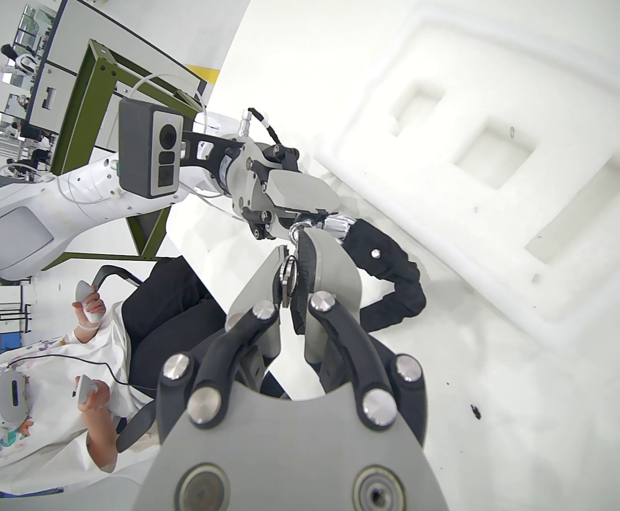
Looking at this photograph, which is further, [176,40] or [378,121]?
[176,40]

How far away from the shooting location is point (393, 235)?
28.0cm

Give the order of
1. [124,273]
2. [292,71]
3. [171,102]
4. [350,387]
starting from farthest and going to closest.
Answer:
1. [124,273]
2. [171,102]
3. [292,71]
4. [350,387]

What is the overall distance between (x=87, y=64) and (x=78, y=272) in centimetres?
361.9

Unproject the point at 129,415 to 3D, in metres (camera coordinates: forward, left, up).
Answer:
(0.663, 0.511, -0.508)

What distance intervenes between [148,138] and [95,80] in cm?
63.9

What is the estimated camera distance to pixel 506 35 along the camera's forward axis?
0.19 m

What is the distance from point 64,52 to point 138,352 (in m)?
1.55

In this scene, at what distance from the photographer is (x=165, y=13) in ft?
6.99

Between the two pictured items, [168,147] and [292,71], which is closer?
[168,147]

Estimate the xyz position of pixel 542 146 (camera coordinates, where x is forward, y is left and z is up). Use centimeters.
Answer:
(17.5, -20.5, 8.5)

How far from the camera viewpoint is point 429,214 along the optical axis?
0.22 meters

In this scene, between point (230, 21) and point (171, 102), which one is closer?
point (171, 102)

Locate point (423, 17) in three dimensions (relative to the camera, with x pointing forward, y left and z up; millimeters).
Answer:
(225, -134, 247)

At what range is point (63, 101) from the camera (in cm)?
118.5

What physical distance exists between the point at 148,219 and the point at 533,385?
1235mm

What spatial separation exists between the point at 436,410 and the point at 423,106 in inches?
13.20

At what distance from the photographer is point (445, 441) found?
236 millimetres

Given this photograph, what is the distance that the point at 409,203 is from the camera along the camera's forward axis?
0.23m

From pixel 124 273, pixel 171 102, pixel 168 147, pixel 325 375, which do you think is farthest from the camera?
pixel 124 273

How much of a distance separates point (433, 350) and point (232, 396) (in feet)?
0.86

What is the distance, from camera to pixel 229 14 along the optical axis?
1.52 m

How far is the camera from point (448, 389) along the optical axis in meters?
0.24
